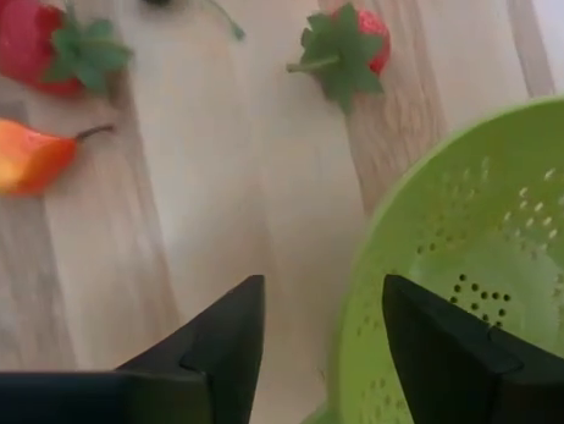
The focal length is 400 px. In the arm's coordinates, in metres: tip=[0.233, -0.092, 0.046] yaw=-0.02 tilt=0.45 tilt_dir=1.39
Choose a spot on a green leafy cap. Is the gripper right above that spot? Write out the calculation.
Green leafy cap: pixel (346, 44)
Going straight down, the gripper lands at: (308, 282)
Offset right in the picture ≈ 0.011 m
Offset up in the picture ≈ 0.089 m
Picture right, in the arm's axes = (cos(yaw), sin(yaw)) = (cos(-0.02), sin(-0.02)) = (1.000, -0.020)
Picture up, in the arm's axes = (-sin(yaw), cos(yaw)) = (0.020, 1.000)
Move = offset right × picture right + offset up × picture up = 0.011 × (1.000, -0.020) + 0.089 × (0.020, 1.000) = (0.013, 0.089) m
Target = tip + move = (0.233, -0.092) + (0.013, 0.089) = (0.246, -0.003) m
Length of the move = √(0.013² + 0.089²) = 0.090 m
Lined up (within 0.02 m)? 0.090 ≥ 0.02, so no
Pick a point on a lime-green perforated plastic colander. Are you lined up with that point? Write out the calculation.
Lime-green perforated plastic colander: pixel (510, 244)
Going straight down, the gripper lands at: (308, 282)
Offset right in the picture ≈ 0.085 m
Offset up in the picture ≈ 0.016 m
Picture right, in the arm's axes = (cos(yaw), sin(yaw)) = (cos(-0.02), sin(-0.02)) = (1.000, -0.020)
Picture up, in the arm's axes = (-sin(yaw), cos(yaw)) = (0.020, 1.000)
Move = offset right × picture right + offset up × picture up = 0.085 × (1.000, -0.020) + 0.016 × (0.020, 1.000) = (0.085, 0.014) m
Target = tip + move = (0.233, -0.092) + (0.085, 0.014) = (0.318, -0.078) m
Length of the move = √(0.085² + 0.014²) = 0.086 m
Lined up (within 0.02 m)? 0.086 ≥ 0.02, so no
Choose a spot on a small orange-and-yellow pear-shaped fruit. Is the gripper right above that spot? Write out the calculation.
Small orange-and-yellow pear-shaped fruit: pixel (12, 155)
Going straight down, the gripper lands at: (308, 282)
Offset right in the picture ≈ -0.105 m
Offset up in the picture ≈ 0.045 m
Picture right, in the arm's axes = (cos(yaw), sin(yaw)) = (cos(-0.02), sin(-0.02)) = (1.000, -0.020)
Picture up, in the arm's axes = (-sin(yaw), cos(yaw)) = (0.020, 1.000)
Move = offset right × picture right + offset up × picture up = -0.105 × (1.000, -0.020) + 0.045 × (0.020, 1.000) = (-0.104, 0.047) m
Target = tip + move = (0.233, -0.092) + (-0.104, 0.047) = (0.129, -0.045) m
Length of the move = √((-0.104)² + 0.047²) = 0.114 m
Lined up (within 0.02 m)? 0.114 ≥ 0.02, so no
